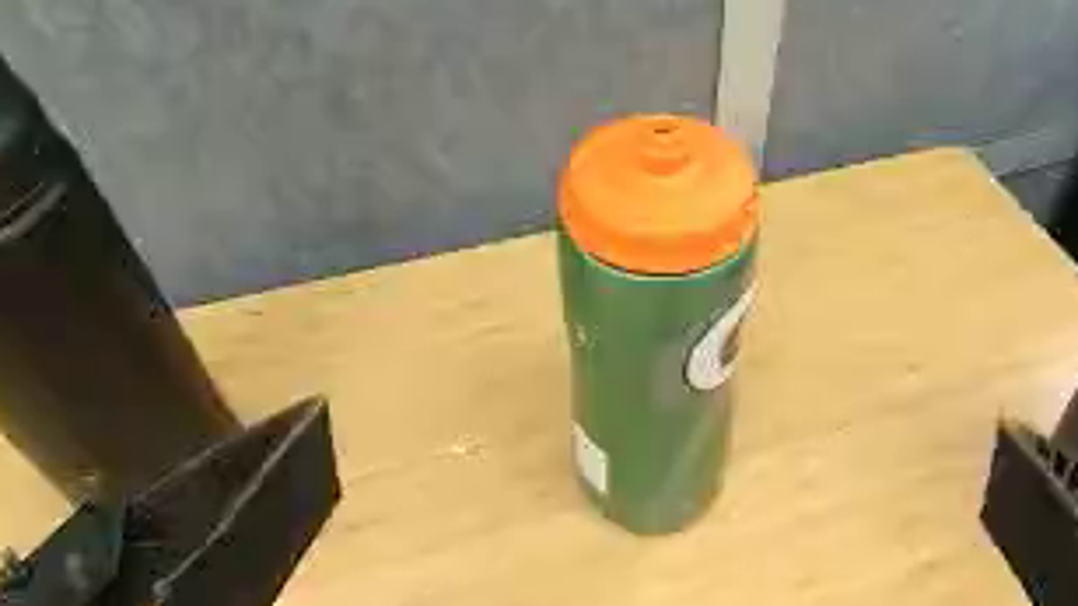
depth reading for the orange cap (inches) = 11
